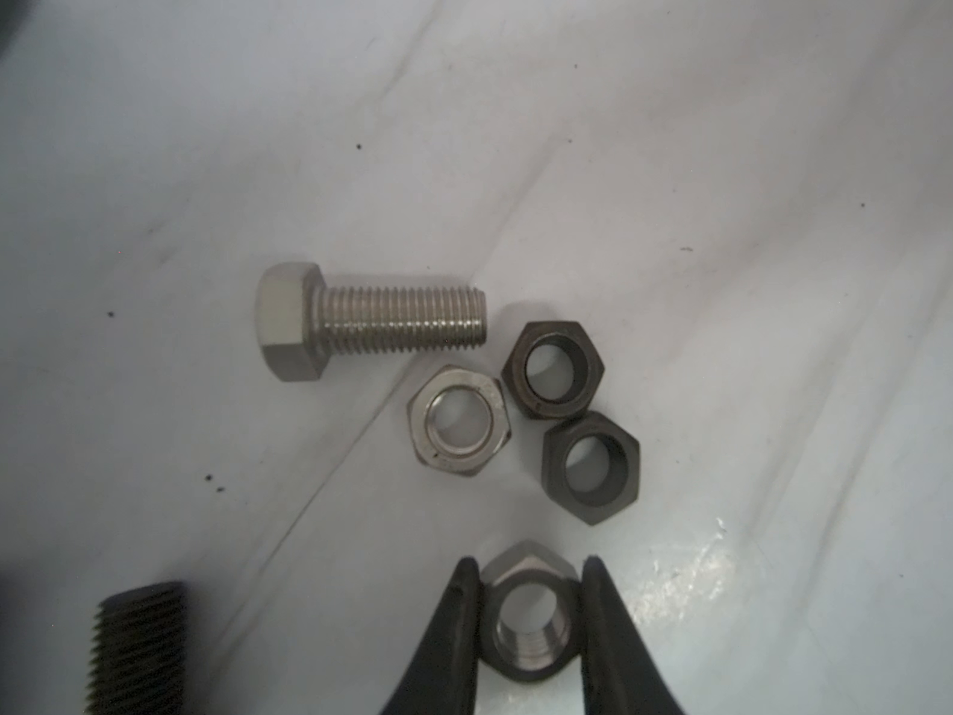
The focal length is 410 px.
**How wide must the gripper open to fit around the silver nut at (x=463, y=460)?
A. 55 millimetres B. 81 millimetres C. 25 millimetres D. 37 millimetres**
C. 25 millimetres

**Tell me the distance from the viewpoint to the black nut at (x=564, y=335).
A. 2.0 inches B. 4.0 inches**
B. 4.0 inches

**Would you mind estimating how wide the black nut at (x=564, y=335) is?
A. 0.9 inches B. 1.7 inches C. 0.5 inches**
A. 0.9 inches

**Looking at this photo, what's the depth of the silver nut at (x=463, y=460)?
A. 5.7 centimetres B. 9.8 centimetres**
B. 9.8 centimetres

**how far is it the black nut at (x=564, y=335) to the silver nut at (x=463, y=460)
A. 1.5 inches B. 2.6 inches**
A. 1.5 inches

